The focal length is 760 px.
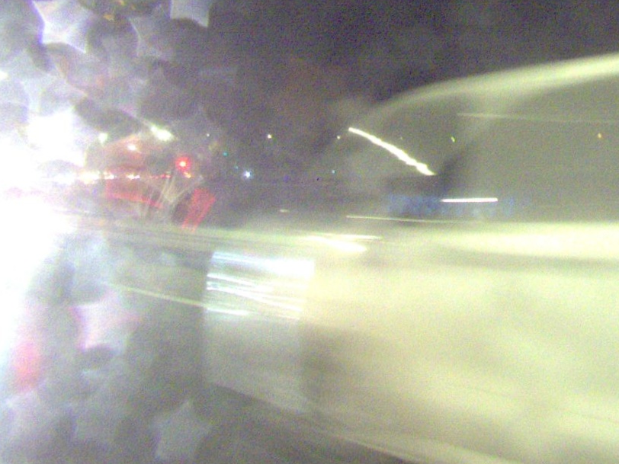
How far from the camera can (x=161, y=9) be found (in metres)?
2.68

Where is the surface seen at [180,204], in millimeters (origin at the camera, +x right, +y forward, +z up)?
(-2739, 17118, 619)

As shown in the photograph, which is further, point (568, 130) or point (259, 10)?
point (568, 130)

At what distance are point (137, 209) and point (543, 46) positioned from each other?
16927 mm

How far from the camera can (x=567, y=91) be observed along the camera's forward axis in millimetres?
2797

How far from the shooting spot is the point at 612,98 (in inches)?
104

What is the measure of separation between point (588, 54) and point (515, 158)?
0.49m

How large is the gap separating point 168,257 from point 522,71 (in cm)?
933

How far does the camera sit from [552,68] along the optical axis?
2.65 metres

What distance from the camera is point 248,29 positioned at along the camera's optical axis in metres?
2.55

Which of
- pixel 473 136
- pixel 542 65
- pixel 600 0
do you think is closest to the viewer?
pixel 600 0

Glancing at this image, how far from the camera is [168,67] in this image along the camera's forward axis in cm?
278

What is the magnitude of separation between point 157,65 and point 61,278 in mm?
8785

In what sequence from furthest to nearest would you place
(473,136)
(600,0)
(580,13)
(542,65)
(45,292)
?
(45,292) > (473,136) > (542,65) > (600,0) > (580,13)

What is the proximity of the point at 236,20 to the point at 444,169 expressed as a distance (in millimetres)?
1105

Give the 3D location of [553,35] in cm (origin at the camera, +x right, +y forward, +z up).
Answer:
(86, 256, 68)

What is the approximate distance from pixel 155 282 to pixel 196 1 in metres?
8.37

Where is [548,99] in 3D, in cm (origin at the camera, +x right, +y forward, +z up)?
(92, 281, 49)

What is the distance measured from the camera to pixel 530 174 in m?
2.87

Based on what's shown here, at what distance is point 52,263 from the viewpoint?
11.1 m

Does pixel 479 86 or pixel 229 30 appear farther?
pixel 479 86

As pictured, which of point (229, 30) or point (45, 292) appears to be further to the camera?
point (45, 292)

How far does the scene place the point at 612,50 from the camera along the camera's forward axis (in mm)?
2769
